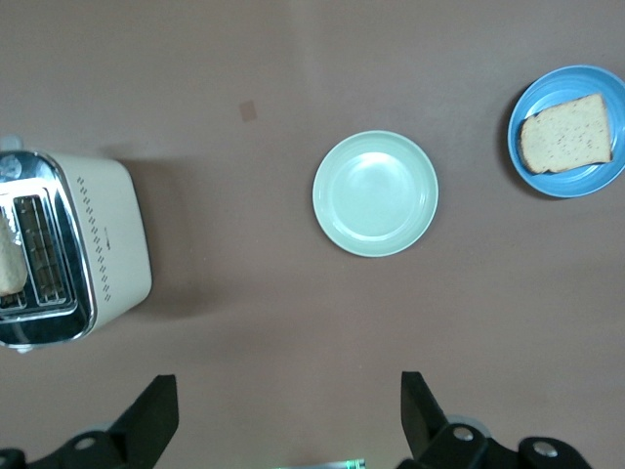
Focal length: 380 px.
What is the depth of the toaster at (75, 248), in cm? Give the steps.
Physical size ~ 24.0 cm
Edge pixels: (75, 156), (75, 339)
Apparent size = 339 - 156 = 183 px
Distance = focal length * physical size / apparent size = 380 * 24.0 / 183 = 49.8 cm
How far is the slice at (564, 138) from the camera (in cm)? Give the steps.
Physical size ~ 10.1 cm
Edge pixels: (557, 104), (571, 168)
Apparent size = sqrt((571 - 557)**2 + (168 - 104)**2) = 66 px
Distance = focal length * physical size / apparent size = 380 * 10.1 / 66 = 58.2 cm
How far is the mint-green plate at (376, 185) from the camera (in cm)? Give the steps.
Physical size ~ 19.9 cm
Edge pixels: (375, 131), (375, 256)
Apparent size = 256 - 131 = 125 px
Distance = focal length * physical size / apparent size = 380 * 19.9 / 125 = 60.5 cm
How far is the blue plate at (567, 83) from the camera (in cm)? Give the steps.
Physical size ~ 19.8 cm
Edge pixels: (566, 66), (566, 196)
Apparent size = 196 - 66 = 130 px
Distance = focal length * physical size / apparent size = 380 * 19.8 / 130 = 57.9 cm
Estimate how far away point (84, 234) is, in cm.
47.6
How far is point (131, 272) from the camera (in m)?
0.57
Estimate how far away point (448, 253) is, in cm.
63.4
